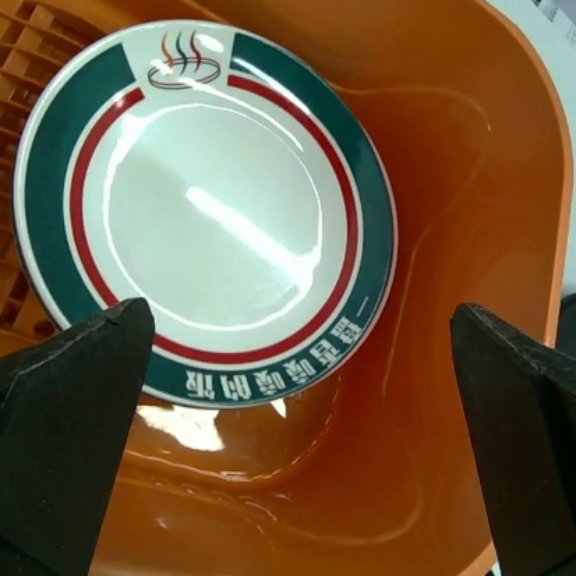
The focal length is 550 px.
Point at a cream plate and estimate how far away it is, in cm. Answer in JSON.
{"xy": [197, 177], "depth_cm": 29.1}
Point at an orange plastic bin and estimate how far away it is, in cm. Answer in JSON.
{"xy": [346, 480], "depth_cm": 29.4}
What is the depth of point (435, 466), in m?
0.257
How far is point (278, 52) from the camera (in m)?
0.302
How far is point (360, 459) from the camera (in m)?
0.298
